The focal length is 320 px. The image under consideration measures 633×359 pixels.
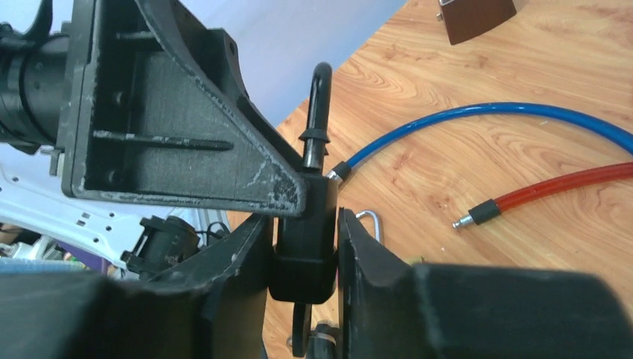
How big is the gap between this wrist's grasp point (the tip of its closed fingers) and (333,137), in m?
0.41

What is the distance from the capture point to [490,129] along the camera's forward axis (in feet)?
1.23

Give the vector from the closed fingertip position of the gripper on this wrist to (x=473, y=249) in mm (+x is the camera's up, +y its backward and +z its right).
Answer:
(-52, -161, 162)

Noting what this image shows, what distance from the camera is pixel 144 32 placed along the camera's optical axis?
0.385 ft

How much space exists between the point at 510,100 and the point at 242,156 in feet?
1.25

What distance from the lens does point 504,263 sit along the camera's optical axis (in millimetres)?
288

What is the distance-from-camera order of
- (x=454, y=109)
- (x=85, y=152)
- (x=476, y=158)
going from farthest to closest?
(x=454, y=109) > (x=476, y=158) > (x=85, y=152)

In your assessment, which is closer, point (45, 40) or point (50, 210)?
point (45, 40)

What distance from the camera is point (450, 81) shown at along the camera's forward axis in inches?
18.05

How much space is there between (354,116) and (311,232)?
449 millimetres

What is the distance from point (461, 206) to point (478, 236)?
0.130ft

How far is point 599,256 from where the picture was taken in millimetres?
252

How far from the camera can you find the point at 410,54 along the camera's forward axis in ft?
1.81

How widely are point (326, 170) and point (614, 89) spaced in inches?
13.69

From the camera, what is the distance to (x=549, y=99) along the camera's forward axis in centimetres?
35.2

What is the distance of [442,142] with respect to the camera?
0.41 m

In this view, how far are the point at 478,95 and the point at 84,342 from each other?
0.47m

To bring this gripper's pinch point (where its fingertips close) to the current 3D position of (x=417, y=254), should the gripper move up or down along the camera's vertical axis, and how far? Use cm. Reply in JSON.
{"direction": "down", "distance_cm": 6.4}

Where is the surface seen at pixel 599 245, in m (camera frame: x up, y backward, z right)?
(-0.055, -0.256, 0.230)

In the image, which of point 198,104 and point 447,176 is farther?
point 447,176

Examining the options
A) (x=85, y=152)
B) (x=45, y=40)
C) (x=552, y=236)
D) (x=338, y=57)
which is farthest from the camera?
(x=338, y=57)

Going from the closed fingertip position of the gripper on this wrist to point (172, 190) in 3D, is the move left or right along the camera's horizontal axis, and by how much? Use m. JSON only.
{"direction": "left", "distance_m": 0.047}

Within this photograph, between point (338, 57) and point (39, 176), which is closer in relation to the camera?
point (39, 176)

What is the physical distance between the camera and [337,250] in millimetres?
129

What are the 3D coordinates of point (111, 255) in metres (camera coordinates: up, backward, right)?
(-0.096, -0.393, -0.250)

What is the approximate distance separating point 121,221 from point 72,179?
34.2cm

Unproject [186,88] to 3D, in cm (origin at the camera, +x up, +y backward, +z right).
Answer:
(3.4, -12.2, -4.8)
